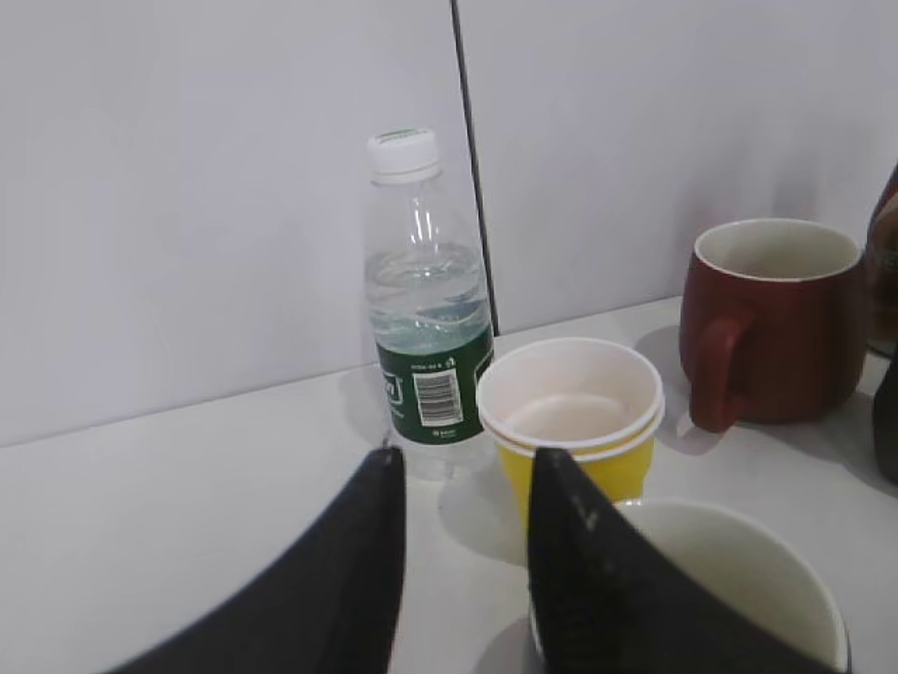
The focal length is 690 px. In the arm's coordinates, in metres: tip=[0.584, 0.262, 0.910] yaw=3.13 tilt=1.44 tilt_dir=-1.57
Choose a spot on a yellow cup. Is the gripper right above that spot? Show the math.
Yellow cup: at (578, 423)
Where the gripper would land: below the image
Error right in the image: about 0.042 m
Error up in the image: about 0.149 m
Image right, in the arm's axes = (cos(yaw), sin(yaw)) = (cos(3.13), sin(3.13)) = (-1.000, 0.012)
Image up, in the arm's axes = (-sin(yaw), cos(yaw)) = (-0.012, -1.000)
Move = error right * image right + error up * image up = 0.042 * (-1.000, 0.012) + 0.149 * (-0.012, -1.000) = (-0.044, -0.148) m
Goal = tip + move = (0.584, 0.262) + (-0.044, -0.148) = (0.540, 0.114) m
Distance to move = sqrt((-0.044)^2 + (-0.148)^2) = 0.154 m
Lined up (within 0.02 m)? 0.154 >= 0.02, so no
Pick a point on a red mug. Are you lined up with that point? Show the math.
Red mug: at (772, 316)
Where the gripper would land: below the image
Error right in the image: about 0.140 m
Error up in the image: about 0.196 m
Image right, in the arm's axes = (cos(yaw), sin(yaw)) = (cos(3.13), sin(3.13)) = (-1.000, 0.012)
Image up, in the arm's axes = (-sin(yaw), cos(yaw)) = (-0.012, -1.000)
Move = error right * image right + error up * image up = 0.140 * (-1.000, 0.012) + 0.196 * (-0.012, -1.000) = (-0.142, -0.194) m
Goal = tip + move = (0.584, 0.262) + (-0.142, -0.194) = (0.442, 0.068) m
Distance to move = sqrt((-0.142)^2 + (-0.194)^2) = 0.240 m
Lined up (within 0.02 m)? 0.240 >= 0.02, so no
